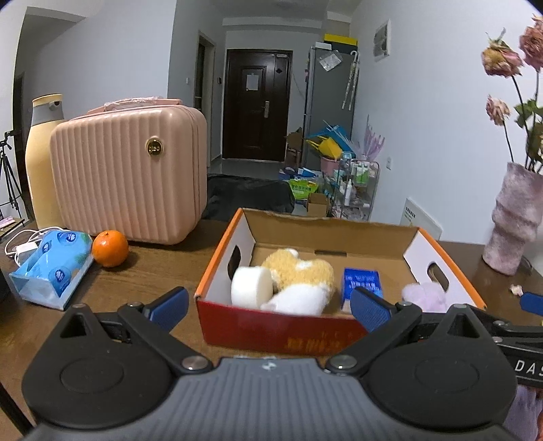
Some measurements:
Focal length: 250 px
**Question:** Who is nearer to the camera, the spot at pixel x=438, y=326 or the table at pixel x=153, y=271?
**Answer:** spot at pixel x=438, y=326

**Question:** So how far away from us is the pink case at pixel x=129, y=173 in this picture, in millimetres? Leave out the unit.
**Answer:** 352

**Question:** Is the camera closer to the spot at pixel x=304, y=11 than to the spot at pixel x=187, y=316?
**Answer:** no

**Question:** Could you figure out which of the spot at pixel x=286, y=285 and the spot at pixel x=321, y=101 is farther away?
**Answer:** spot at pixel x=321, y=101

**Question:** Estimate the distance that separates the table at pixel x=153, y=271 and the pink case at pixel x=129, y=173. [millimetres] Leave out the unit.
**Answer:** 160

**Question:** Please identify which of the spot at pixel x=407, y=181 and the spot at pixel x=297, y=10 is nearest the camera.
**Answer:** spot at pixel x=407, y=181

